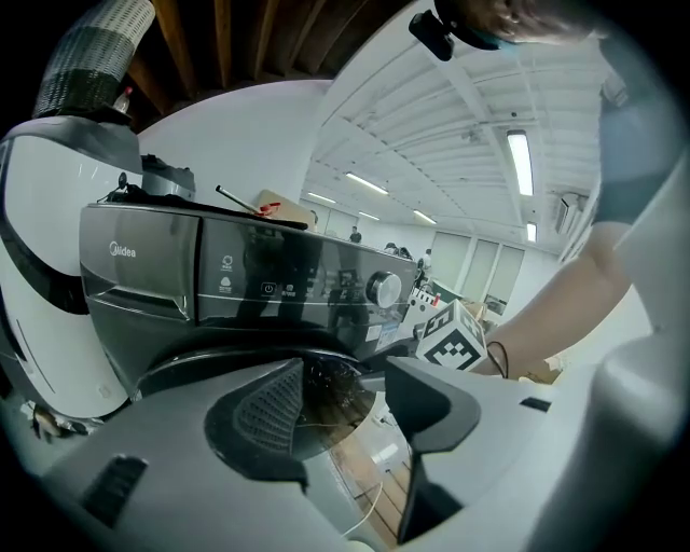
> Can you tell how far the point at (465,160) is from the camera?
1.87 metres or so.
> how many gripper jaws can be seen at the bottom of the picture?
two
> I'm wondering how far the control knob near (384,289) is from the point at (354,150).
I get 3.49 metres.
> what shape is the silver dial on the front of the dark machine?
round
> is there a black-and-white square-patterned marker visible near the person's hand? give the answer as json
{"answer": "yes"}
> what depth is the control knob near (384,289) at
Roughly 0.28 metres.
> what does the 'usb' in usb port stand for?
universal serial bus
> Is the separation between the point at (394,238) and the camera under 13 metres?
Yes.
